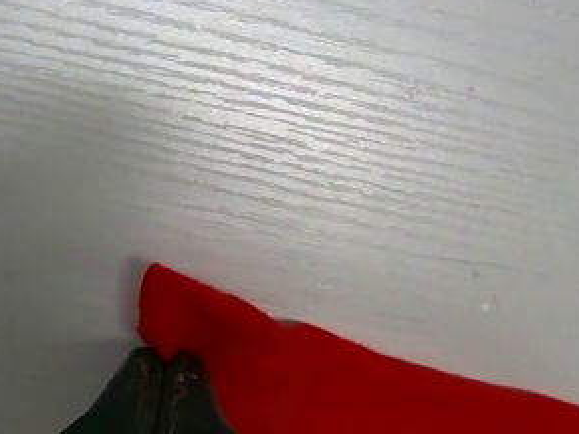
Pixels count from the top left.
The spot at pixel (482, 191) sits 161 millimeters from the camera.
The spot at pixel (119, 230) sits 144 millimeters from the camera.
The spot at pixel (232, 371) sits 151 millimeters from the camera.
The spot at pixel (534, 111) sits 162 millimeters from the camera.
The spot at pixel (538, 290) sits 166 millimeters from the camera.
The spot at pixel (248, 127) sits 148 millimeters from the camera.
